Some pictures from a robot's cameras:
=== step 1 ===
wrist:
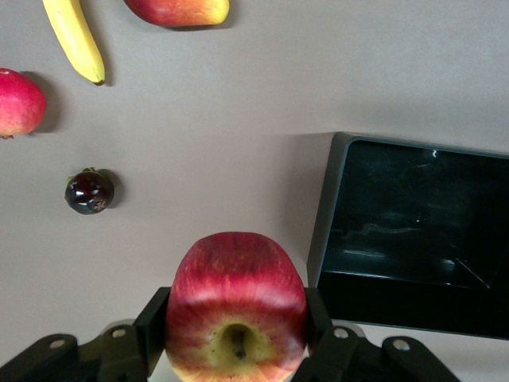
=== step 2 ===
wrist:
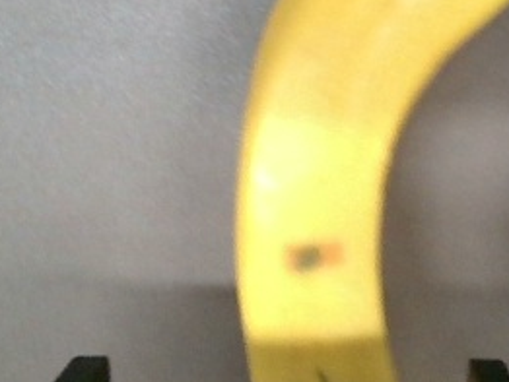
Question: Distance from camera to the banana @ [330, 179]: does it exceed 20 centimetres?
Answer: No.

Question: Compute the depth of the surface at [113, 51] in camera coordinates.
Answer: 19.5 centimetres.

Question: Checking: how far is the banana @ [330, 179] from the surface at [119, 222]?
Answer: 7.2 centimetres.

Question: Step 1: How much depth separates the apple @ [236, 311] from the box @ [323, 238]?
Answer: 25.8 centimetres.

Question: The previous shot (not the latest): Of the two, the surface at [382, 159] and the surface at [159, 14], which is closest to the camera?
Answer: The surface at [159, 14].

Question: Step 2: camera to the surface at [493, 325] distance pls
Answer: 19.1 centimetres.

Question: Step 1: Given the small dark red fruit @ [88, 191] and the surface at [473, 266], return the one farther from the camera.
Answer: The surface at [473, 266].

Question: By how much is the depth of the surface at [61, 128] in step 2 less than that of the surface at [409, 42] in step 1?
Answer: 17.9 centimetres.

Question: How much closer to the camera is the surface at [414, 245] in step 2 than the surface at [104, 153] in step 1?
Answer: 25.0 centimetres.

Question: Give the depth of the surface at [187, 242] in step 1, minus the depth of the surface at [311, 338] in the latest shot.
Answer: 32.6 centimetres.

